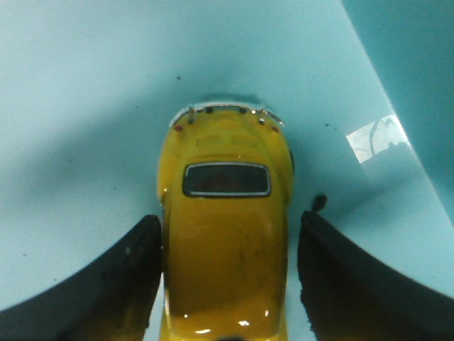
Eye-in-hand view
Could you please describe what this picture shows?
A yellow toy car sits on a pale blue surface between two dark gripper fingers, with a darker teal area at the upper right.
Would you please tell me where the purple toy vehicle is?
The toy vehicle is yellow, not purple.
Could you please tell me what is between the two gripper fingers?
A toy car is between the two gripper fingers.
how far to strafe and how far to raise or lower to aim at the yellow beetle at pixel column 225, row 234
0 mm to the left; 17 mm up
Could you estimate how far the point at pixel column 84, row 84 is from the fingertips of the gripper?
roughly 79 mm
